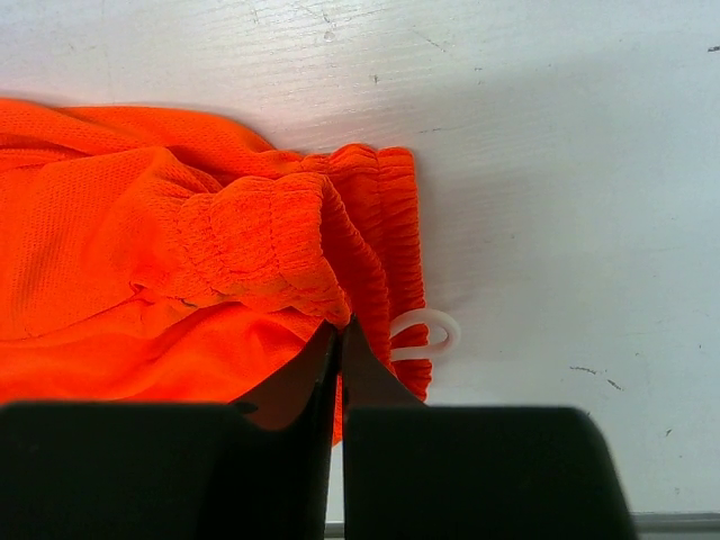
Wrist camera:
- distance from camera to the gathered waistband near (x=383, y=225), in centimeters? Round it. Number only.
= 19
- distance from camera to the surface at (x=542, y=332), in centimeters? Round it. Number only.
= 24
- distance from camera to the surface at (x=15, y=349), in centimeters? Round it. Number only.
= 21
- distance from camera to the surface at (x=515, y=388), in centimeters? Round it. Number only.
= 26
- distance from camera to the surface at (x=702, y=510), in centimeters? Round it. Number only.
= 30
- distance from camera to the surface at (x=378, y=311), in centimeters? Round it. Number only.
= 18
